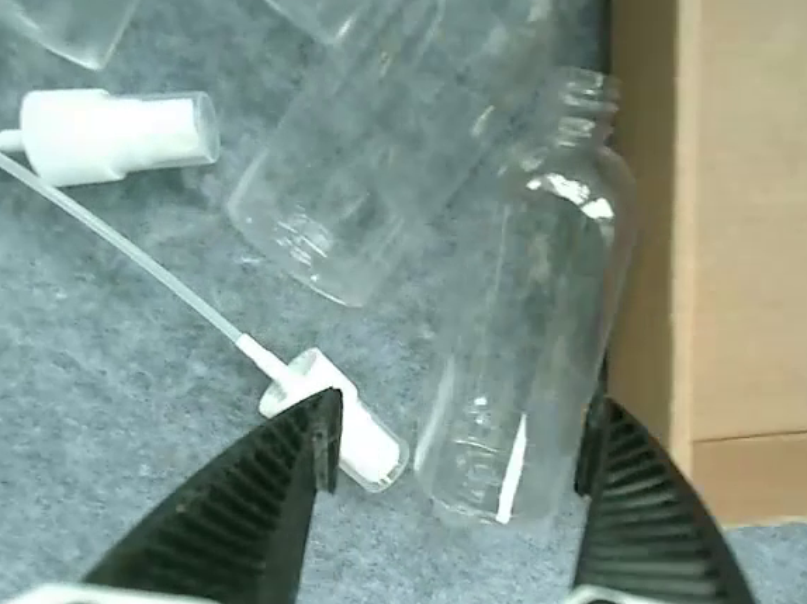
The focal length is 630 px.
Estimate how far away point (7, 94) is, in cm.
16.2
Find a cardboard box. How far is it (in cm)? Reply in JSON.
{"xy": [720, 48], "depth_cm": 17.0}
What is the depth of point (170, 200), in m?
0.171
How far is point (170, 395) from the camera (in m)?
0.185
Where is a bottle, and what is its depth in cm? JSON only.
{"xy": [511, 382], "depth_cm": 19.1}
